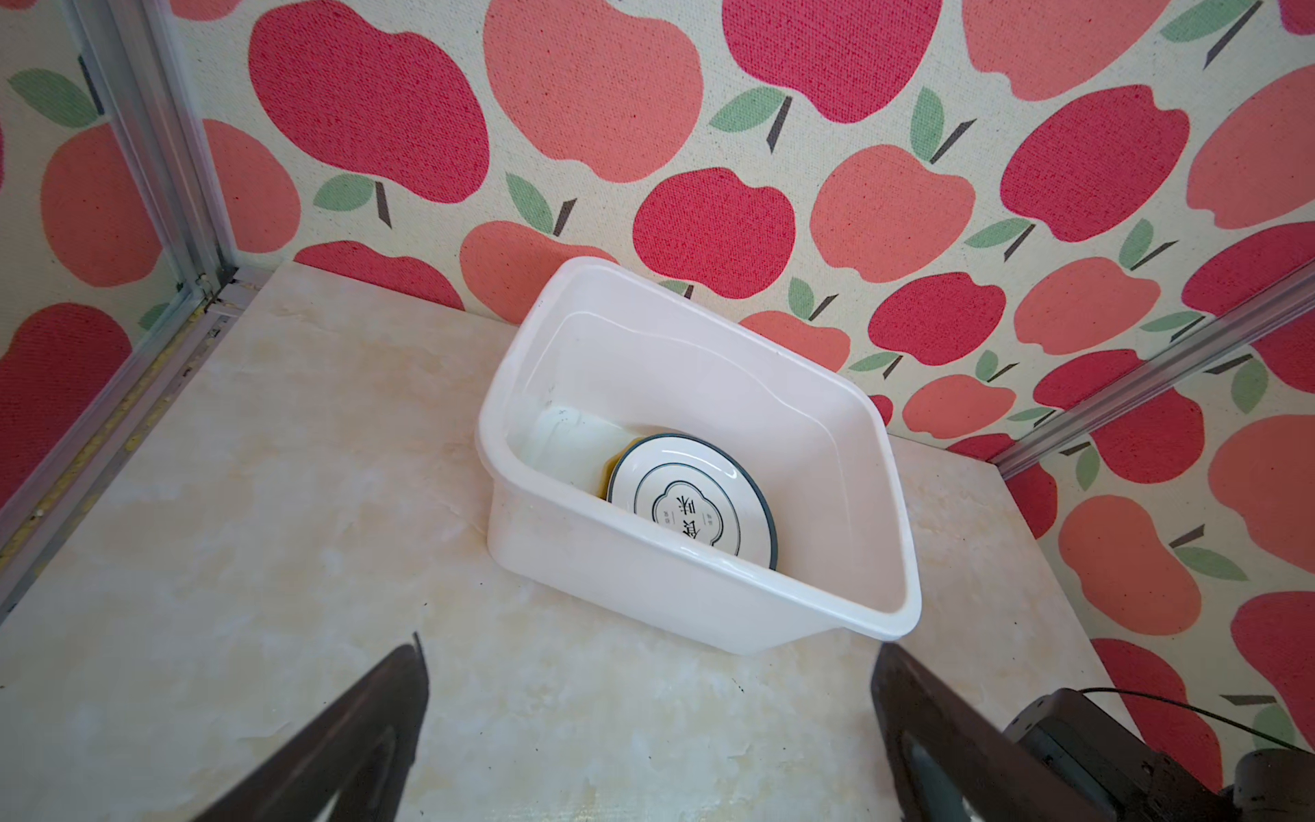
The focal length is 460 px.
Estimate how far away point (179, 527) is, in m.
0.334
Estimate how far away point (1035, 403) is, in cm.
75.4
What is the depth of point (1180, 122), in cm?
45.4
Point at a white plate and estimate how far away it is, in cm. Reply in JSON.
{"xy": [678, 481], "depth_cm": 48.0}
